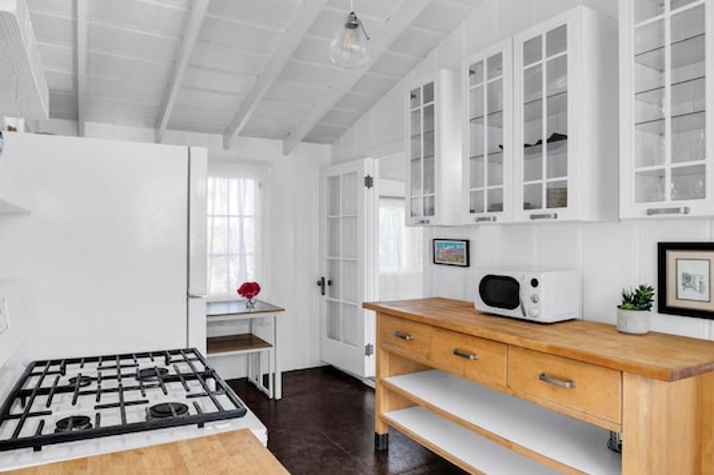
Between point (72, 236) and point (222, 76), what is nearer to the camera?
point (72, 236)

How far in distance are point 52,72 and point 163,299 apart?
2082 mm

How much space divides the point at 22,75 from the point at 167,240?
903mm

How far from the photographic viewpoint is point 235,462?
39.0 inches

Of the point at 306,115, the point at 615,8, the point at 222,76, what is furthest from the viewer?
the point at 306,115

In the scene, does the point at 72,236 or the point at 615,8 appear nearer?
the point at 72,236

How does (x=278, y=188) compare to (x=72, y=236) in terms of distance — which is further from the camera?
(x=278, y=188)

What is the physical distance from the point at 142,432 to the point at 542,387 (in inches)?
60.7

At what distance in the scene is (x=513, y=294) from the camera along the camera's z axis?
2411mm

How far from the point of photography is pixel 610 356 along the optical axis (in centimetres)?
174

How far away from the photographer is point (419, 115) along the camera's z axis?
3.21 meters

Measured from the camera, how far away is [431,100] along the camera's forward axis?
3.12 m

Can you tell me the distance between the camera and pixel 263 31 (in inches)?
122

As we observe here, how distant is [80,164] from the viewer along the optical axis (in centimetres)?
189

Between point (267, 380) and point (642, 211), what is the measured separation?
3430 millimetres

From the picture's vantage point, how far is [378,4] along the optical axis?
9.87ft

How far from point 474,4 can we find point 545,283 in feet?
6.36

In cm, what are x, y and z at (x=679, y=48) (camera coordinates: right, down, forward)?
(122, -71, 193)

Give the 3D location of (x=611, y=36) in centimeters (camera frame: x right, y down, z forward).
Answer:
(118, -93, 235)

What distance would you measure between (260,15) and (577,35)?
5.82ft

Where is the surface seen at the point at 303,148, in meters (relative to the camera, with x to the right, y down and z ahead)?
(-0.55, -0.90, 4.94)

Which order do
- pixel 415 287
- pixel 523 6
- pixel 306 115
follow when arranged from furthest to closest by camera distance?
pixel 415 287, pixel 306 115, pixel 523 6

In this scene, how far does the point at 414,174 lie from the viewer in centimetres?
326
